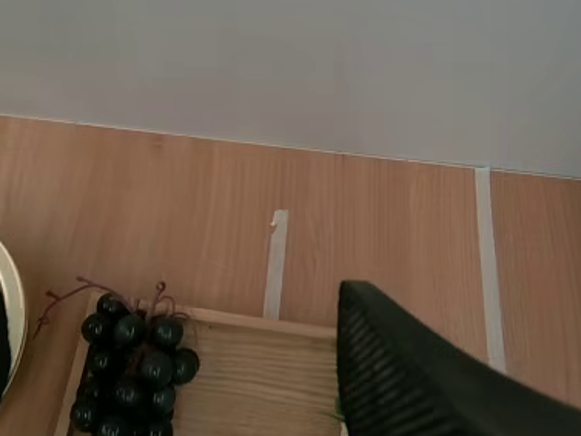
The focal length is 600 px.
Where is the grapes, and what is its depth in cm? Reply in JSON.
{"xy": [119, 407], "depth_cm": 36.4}
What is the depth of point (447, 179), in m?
0.497
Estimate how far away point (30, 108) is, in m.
0.519
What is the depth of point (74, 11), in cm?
39.0
